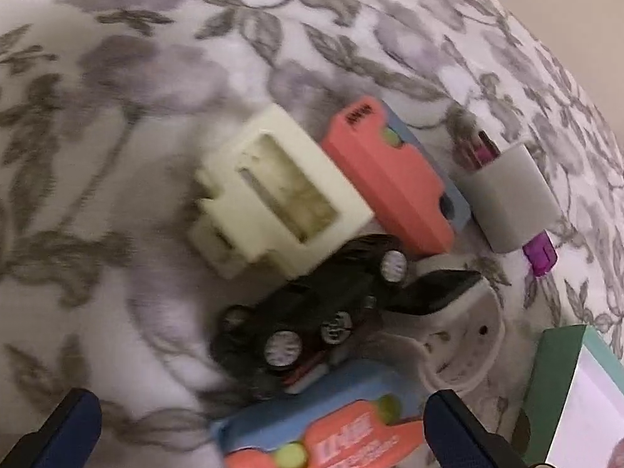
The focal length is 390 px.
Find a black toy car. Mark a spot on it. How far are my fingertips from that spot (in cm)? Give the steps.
Where the fingertips would meet: at (259, 383), depth ≈ 13.1 cm
Black toy car: at (273, 343), depth ≈ 10.1 cm
Ahead = object depth − fingertip depth = 10.1 − 13.1 = -3.0 cm
Right of the fingertips ≈ 0.4 cm
Down from the fingertips ≈ -1.9 cm
Total distance = √(ahead² + right² + down²) = √((-3.0)² + 0.4² + (-1.9)²) = 3.6 cm
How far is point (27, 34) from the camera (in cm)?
12.9
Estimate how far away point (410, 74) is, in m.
0.18
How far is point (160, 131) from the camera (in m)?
0.14
